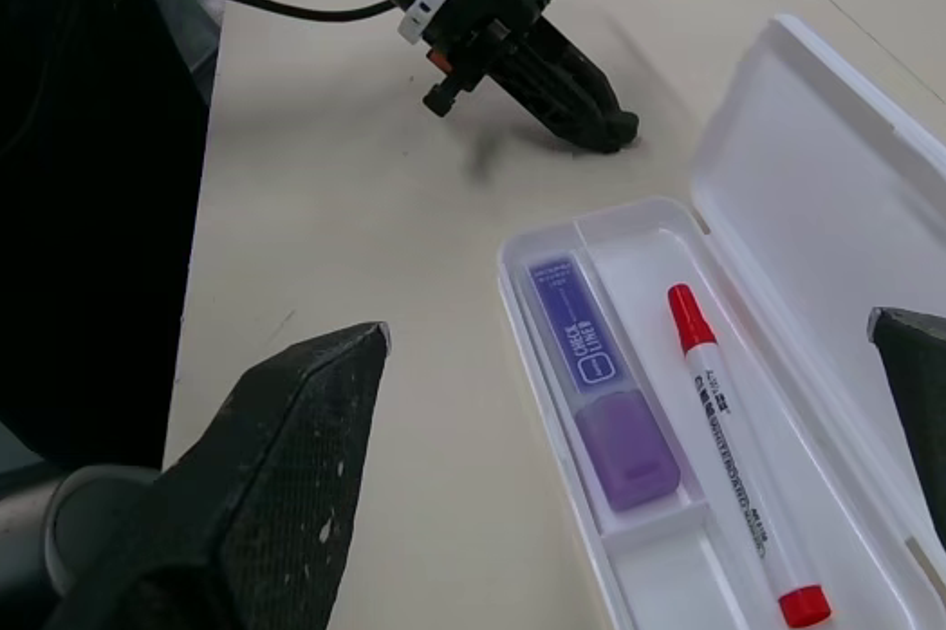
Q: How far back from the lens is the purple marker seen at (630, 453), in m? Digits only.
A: 0.24
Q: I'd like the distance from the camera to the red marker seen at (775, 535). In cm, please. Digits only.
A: 22
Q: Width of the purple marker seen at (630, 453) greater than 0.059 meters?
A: No
